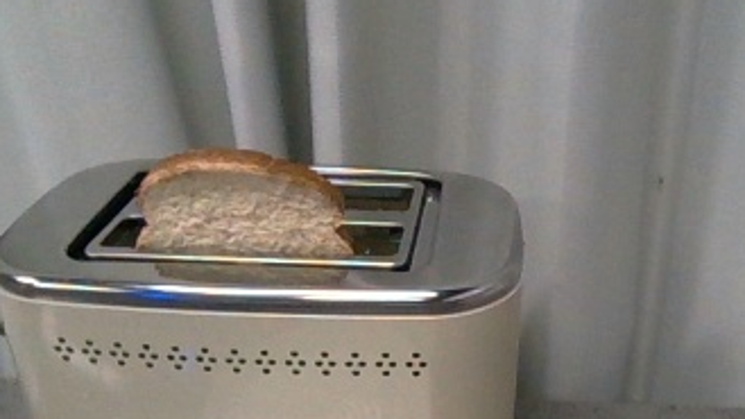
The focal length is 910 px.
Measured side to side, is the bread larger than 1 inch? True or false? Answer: True.
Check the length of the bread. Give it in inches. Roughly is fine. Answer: 4 inches.
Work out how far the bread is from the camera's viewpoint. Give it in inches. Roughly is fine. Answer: 16 inches.
